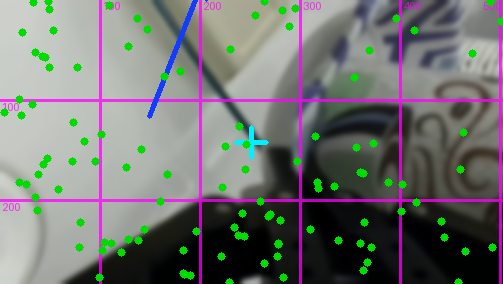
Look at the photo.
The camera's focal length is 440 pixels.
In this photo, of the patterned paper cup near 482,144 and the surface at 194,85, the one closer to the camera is the patterned paper cup near 482,144.
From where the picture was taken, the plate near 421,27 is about 22 cm away.
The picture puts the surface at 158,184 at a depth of 60 cm.
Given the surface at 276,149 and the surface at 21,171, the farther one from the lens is the surface at 21,171.
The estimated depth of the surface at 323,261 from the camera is 9 cm.
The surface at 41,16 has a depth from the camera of 42 cm.
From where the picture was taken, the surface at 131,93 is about 52 cm away.
